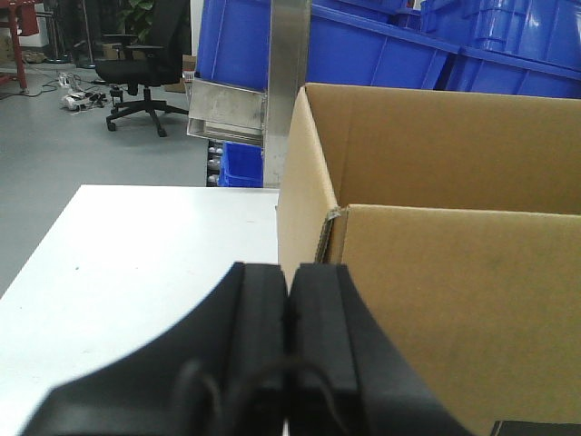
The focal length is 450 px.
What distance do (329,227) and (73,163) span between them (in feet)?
9.58

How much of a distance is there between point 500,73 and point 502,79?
14 mm

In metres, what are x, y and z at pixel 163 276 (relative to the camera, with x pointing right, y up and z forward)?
(-0.148, -0.102, 0.576)

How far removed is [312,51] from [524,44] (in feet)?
1.48

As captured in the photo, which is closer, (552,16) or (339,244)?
(339,244)

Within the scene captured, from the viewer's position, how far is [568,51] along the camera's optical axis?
92.5 cm

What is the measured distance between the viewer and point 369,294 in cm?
22.1

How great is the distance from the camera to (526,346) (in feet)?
0.77

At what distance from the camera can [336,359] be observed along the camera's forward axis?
0.07m

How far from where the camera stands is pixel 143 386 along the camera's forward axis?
6.1 centimetres

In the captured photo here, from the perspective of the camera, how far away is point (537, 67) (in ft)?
2.97

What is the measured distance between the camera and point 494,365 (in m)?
0.24

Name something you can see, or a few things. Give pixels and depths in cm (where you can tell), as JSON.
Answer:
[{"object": "black office chair", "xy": [141, 68]}, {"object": "table", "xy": [137, 263], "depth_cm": 59.5}, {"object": "box", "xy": [436, 273], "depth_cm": 22.0}]

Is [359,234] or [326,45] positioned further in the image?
[326,45]

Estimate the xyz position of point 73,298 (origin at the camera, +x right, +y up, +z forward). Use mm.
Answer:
(-238, -118, 523)

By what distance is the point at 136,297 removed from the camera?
0.54 meters

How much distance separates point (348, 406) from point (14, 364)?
46.9 centimetres

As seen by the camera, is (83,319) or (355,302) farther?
(83,319)
